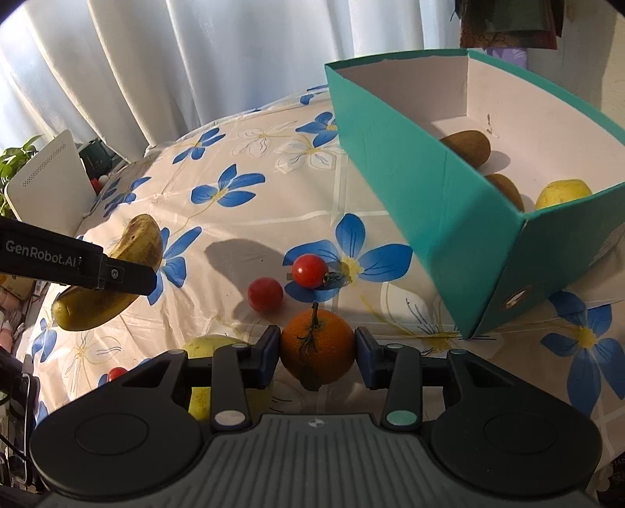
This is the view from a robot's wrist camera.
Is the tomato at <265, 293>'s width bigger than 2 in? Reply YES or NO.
NO.
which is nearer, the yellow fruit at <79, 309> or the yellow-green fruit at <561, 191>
The yellow fruit.
